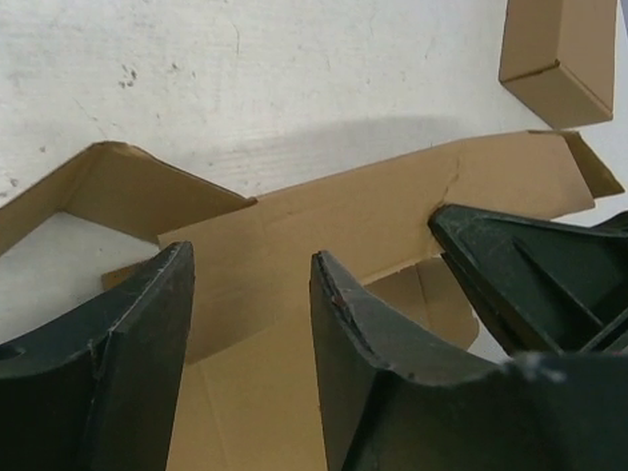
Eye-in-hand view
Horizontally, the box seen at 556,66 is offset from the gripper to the right.
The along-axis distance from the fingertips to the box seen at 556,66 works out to 26.4 centimeters.
